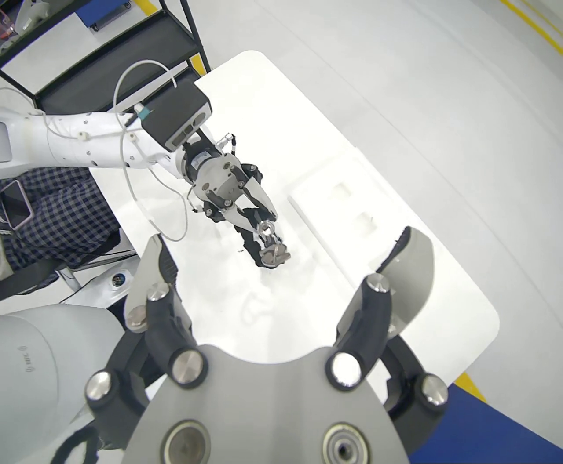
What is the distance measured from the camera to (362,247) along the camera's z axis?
46.5cm

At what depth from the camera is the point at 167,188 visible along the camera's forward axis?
1.751 ft

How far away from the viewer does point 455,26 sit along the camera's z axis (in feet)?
4.402

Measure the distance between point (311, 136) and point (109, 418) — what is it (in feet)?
1.927

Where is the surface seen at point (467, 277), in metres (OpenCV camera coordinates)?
(0.461, 0.128, 0.470)

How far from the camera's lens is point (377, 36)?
132.7 centimetres

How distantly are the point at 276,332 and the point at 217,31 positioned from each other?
185.8 centimetres

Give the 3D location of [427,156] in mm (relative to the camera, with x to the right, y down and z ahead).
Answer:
(884, -397, 1162)

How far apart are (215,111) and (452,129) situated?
1413 mm

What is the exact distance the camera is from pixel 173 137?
20.8 cm

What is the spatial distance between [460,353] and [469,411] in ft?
0.418

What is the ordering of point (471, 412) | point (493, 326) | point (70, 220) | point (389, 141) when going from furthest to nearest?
point (389, 141)
point (70, 220)
point (493, 326)
point (471, 412)

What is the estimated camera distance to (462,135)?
1.179 meters

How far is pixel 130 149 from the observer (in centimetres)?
31.6

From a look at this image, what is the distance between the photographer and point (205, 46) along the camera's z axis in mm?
1342

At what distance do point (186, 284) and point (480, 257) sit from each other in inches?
56.23

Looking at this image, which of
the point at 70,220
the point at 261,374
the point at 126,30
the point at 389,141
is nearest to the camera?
the point at 261,374

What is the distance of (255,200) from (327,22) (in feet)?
5.955

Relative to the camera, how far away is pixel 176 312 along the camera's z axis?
81mm

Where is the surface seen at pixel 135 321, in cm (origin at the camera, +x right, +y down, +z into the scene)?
(-5.3, 3.7, 7.8)

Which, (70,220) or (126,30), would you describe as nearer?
(70,220)

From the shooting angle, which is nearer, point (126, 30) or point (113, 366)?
point (113, 366)

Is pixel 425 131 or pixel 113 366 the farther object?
pixel 425 131
